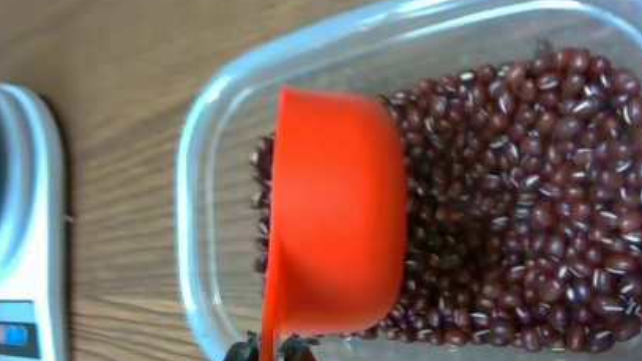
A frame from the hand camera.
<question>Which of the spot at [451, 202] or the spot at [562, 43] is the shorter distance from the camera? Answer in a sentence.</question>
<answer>The nearer one is the spot at [562, 43].</answer>
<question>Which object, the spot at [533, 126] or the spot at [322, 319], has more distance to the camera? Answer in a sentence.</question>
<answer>I'd go with the spot at [533, 126].</answer>
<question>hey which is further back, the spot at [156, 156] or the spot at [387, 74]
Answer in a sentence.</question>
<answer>The spot at [156, 156] is deeper.</answer>
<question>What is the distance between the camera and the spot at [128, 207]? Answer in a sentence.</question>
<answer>It's 31.5 centimetres away.</answer>
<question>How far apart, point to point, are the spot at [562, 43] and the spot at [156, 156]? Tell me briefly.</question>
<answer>22.9 centimetres</answer>
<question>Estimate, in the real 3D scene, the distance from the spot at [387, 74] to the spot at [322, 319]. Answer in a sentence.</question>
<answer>That's roughly 9.5 centimetres.</answer>
